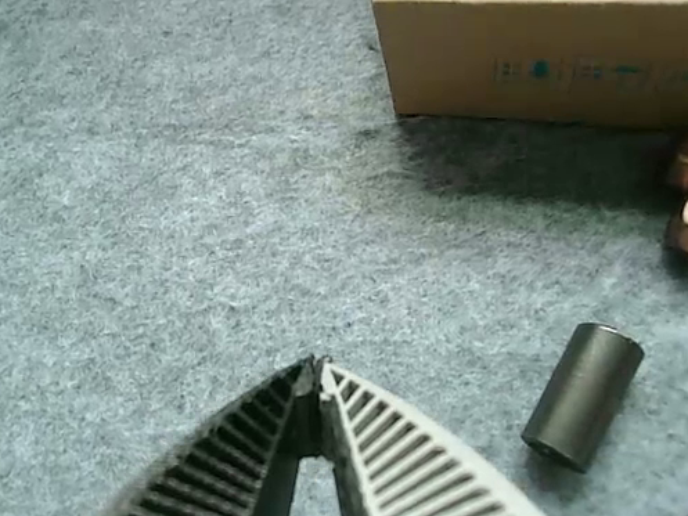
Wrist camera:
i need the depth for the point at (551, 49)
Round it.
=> 17 centimeters
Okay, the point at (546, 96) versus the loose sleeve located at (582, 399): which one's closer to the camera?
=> the loose sleeve located at (582, 399)
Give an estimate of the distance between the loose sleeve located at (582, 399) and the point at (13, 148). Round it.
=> 22 centimeters
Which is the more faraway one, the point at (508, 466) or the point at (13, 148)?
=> the point at (13, 148)
